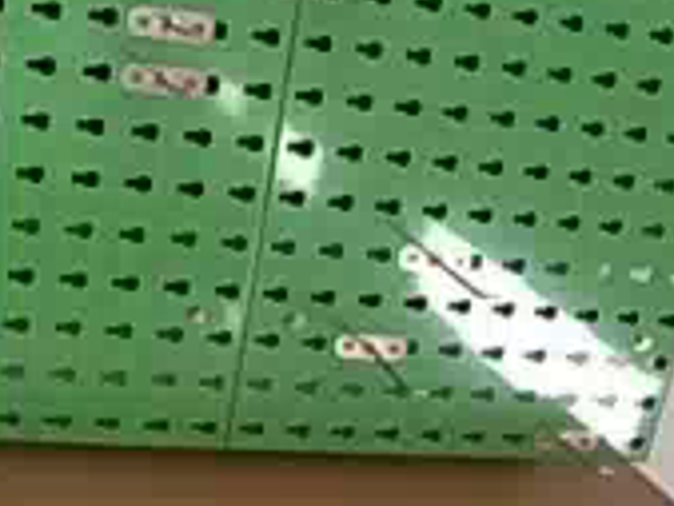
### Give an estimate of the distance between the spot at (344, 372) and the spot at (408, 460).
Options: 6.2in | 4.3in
6.2in

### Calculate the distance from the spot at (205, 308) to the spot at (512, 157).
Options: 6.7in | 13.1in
13.1in

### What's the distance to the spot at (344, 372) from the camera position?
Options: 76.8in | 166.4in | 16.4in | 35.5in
35.5in

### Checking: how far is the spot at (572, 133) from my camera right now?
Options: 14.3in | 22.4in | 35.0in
35.0in

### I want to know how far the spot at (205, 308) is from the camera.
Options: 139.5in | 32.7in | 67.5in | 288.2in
32.7in

